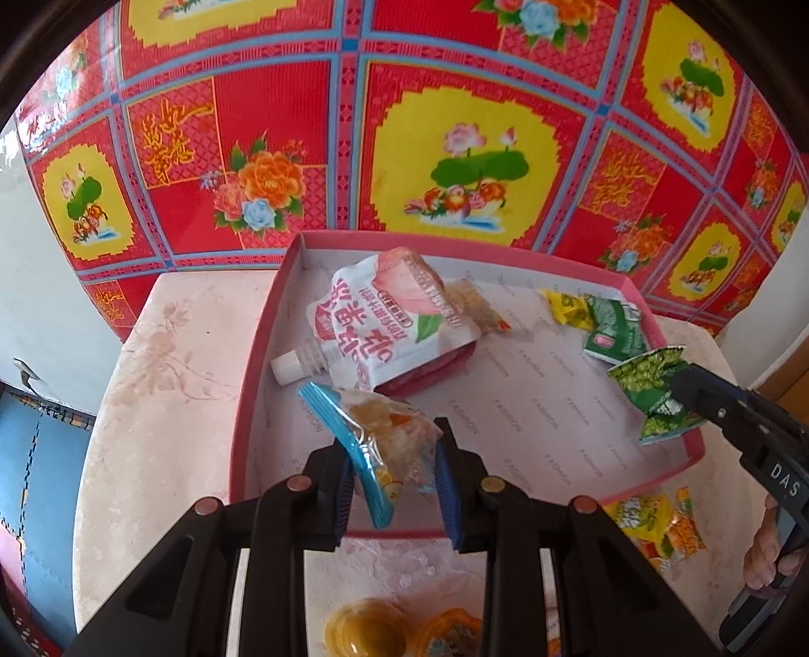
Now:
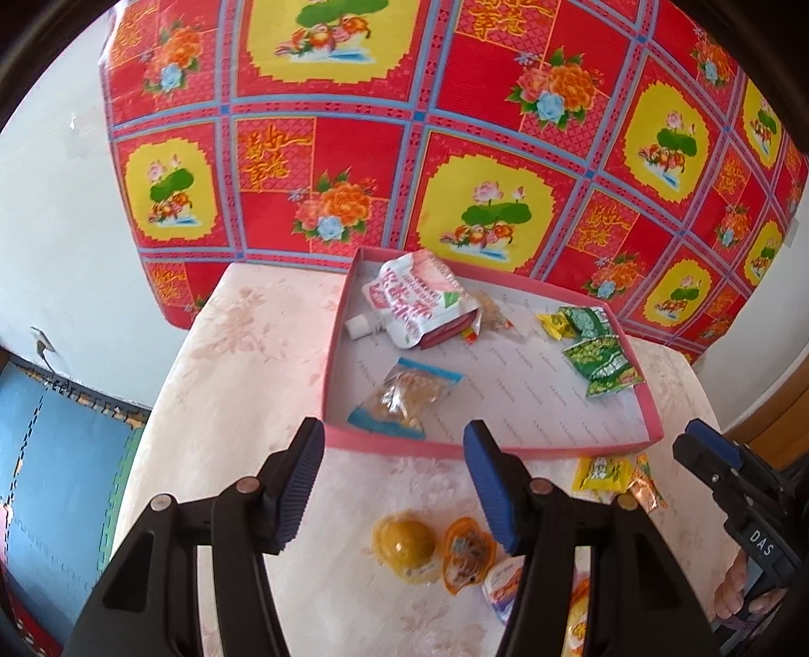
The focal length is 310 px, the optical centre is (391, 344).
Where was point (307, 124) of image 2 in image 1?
[204, 88]
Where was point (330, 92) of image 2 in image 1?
[227, 41]
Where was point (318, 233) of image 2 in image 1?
[246, 223]
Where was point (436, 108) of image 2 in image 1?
[372, 30]
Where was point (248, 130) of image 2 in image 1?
[140, 115]
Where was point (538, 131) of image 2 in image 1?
[527, 50]
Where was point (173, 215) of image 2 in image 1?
[93, 231]
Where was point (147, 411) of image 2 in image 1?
hidden
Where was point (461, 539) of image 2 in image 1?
[440, 641]
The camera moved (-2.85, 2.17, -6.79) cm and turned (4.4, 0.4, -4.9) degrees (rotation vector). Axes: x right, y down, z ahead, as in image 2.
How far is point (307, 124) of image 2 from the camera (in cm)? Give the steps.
In image 1: (204, 88)
Lens distortion: too large to triangulate
Estimated depth ≈ 17.7 cm
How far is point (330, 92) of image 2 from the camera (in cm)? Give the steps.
In image 1: (227, 41)
Lens distortion: too large to triangulate
Estimated depth ≈ 15.8 cm
